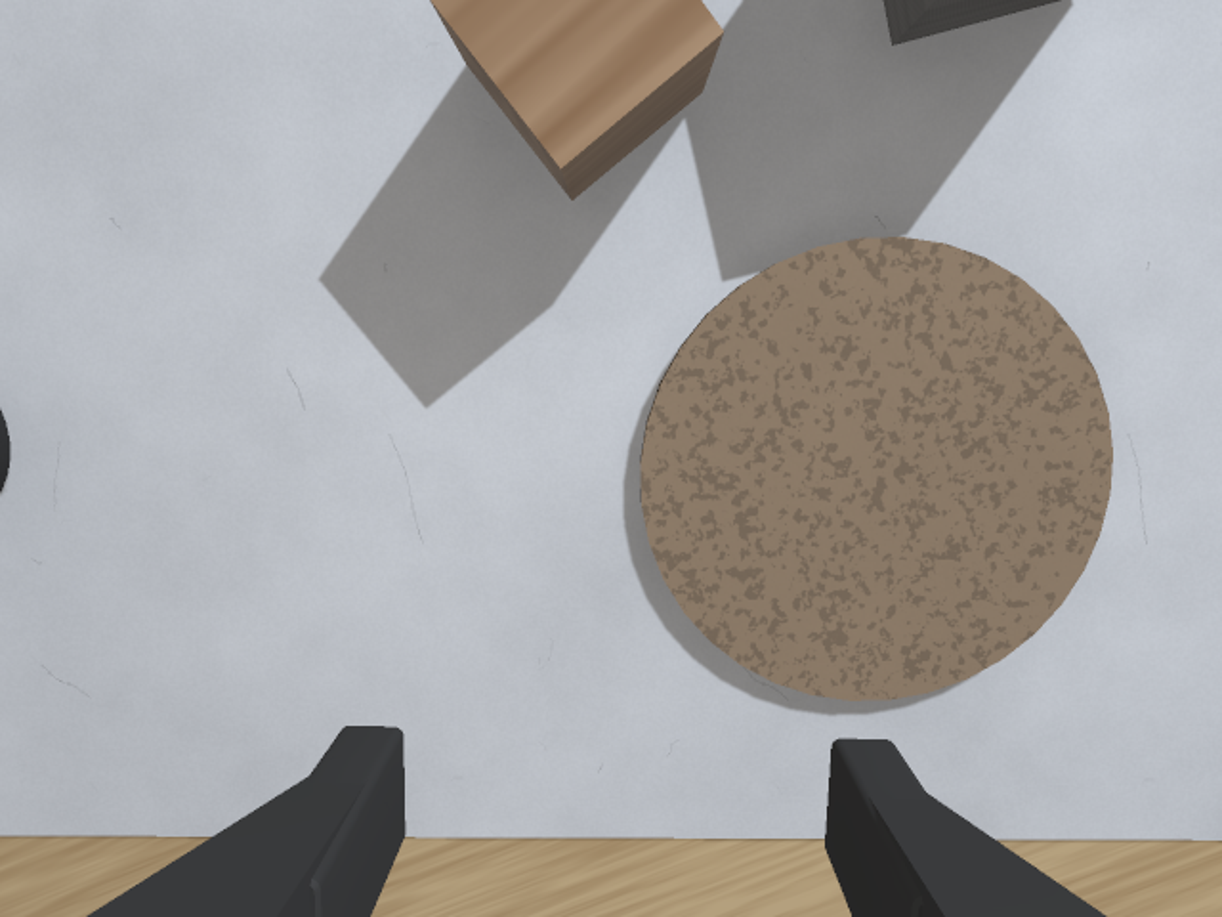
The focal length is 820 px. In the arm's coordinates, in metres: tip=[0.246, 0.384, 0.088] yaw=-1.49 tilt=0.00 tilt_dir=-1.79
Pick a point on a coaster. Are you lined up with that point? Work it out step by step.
Coaster: at (875, 469)
Spot straight below the gripper: (616, 649)
Offset right in the picture: about 0.054 m
Offset up in the picture: about 0.043 m
Picture right, in the arm's axes = (cos(yaw), sin(yaw)) = (cos(-1.49), sin(-1.49)) = (0.081, -0.997)
Picture up, in the arm's axes = (-sin(yaw), cos(yaw)) = (0.997, 0.081)
Move = offset right * picture right + offset up * picture up = 0.054 * (0.081, -0.997) + 0.043 * (0.997, 0.081) = (0.047, -0.050) m
Target = tip + move = (0.246, 0.384) + (0.047, -0.050) = (0.293, 0.334) m
Distance to move = sqrt(0.047^2 + (-0.050)^2) = 0.069 m
Lined up (within 0.02 m)? 0.069 >= 0.02, so no
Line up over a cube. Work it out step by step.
Cube: at (585, 71)
Spot straight below the gripper: (616, 649)
Offset right in the picture: about -0.007 m
Offset up in the picture: about 0.111 m
Picture right, in the arm's axes = (cos(yaw), sin(yaw)) = (cos(-1.49), sin(-1.49)) = (0.081, -0.997)
Picture up, in the arm's axes = (-sin(yaw), cos(yaw)) = (0.997, 0.081)
Move = offset right * picture right + offset up * picture up = -0.007 * (0.081, -0.997) + 0.111 * (0.997, 0.081) = (0.110, 0.016) m
Target = tip + move = (0.246, 0.384) + (0.110, 0.016) = (0.356, 0.400) m
Distance to move = sqrt(0.110^2 + 0.016^2) = 0.111 m
Lined up to begin with (within 0.02 m)? 0.111 >= 0.02, so no
